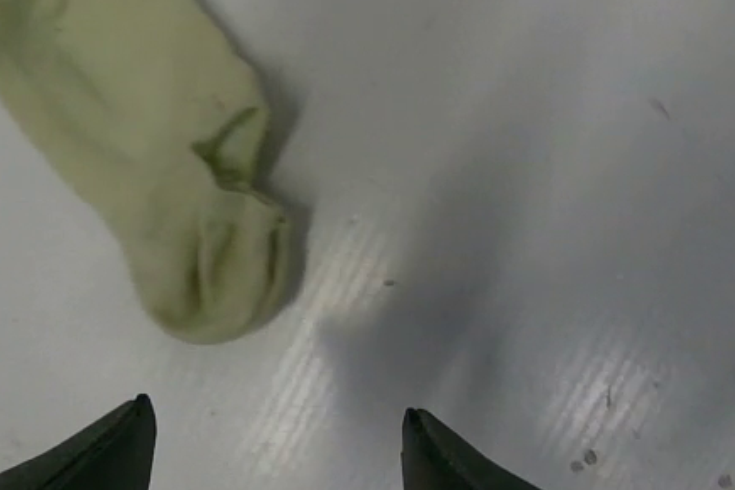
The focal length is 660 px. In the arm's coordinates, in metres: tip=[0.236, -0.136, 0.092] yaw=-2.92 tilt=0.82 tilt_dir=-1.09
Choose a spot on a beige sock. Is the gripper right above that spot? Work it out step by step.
Beige sock: pixel (100, 54)
Where the gripper would land: (352, 373)
Gap right in the image ≈ -0.085 m
Gap up in the image ≈ 0.108 m
Image right, in the arm's axes = (cos(yaw), sin(yaw)) = (cos(-2.92), sin(-2.92)) = (-0.976, -0.220)
Image up, in the arm's axes = (-sin(yaw), cos(yaw)) = (0.220, -0.976)
Move = gap right · image right + gap up · image up = -0.085 · (-0.976, -0.220) + 0.108 · (0.220, -0.976) = (0.107, -0.087) m
Goal = tip + move = (0.236, -0.136) + (0.107, -0.087) = (0.343, -0.223) m
Length of the move = √(0.107² + (-0.087)²) = 0.138 m
Lined up (within 0.02 m)? 0.138 ≥ 0.02, so no
